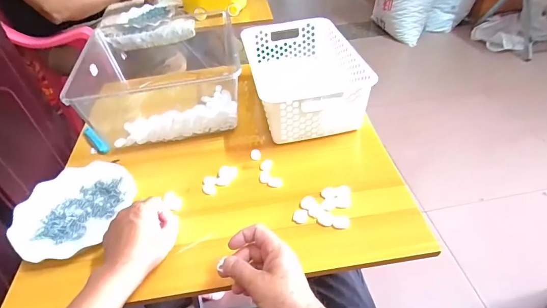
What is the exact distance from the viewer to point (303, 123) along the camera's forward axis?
59.8cm

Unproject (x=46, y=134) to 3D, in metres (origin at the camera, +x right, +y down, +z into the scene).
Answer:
(-0.716, -0.062, 1.049)

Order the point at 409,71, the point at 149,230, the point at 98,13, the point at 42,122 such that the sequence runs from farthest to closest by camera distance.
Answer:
the point at 409,71
the point at 98,13
the point at 42,122
the point at 149,230

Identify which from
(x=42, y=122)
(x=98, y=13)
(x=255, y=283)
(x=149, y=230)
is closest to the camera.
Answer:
(x=255, y=283)

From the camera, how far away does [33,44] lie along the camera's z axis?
1113 mm

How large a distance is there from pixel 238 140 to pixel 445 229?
0.764m

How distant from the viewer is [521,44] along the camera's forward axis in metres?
1.726

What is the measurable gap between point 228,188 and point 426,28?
190.5 centimetres

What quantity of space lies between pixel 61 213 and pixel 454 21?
220.9cm

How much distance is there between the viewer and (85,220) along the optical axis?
0.530m

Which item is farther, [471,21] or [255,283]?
[471,21]

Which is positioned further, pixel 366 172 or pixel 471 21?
pixel 471 21

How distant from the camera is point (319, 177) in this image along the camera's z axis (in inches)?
23.21

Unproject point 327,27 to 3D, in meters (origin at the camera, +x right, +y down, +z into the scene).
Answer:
(0.128, -0.297, 0.785)

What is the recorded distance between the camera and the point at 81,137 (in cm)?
69.6

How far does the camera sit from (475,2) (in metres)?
1.954

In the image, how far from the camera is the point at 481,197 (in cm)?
112.0

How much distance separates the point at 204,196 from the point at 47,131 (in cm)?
79.1

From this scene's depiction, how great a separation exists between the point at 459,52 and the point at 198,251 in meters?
2.050

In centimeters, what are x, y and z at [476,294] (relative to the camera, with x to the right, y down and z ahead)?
(55.0, 37.9, 90.1)

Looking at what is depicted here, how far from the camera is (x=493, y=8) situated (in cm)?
184.7

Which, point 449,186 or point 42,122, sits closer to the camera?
point 42,122

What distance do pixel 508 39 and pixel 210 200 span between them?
194.5 cm
